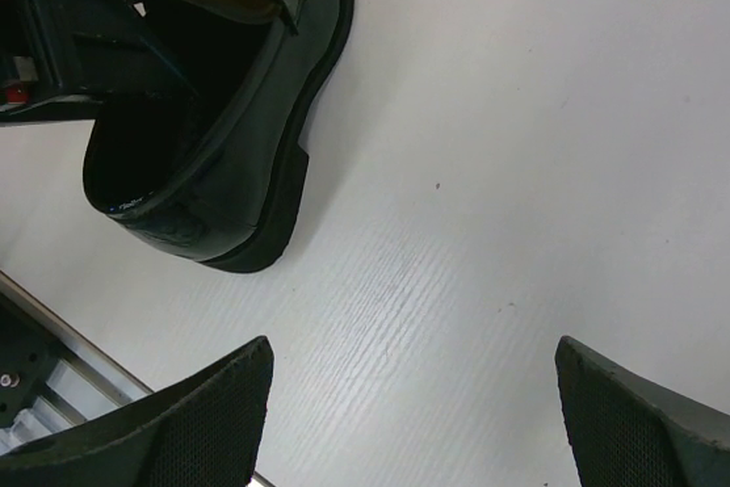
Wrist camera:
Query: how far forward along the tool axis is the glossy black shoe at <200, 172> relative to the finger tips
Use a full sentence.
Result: The approach-axis offset between the TCP and the glossy black shoe at <200, 172> is 12 centimetres.
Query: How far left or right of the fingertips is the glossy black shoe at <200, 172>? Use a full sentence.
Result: The left/right gap between the gripper fingers and the glossy black shoe at <200, 172> measures 10 centimetres left.
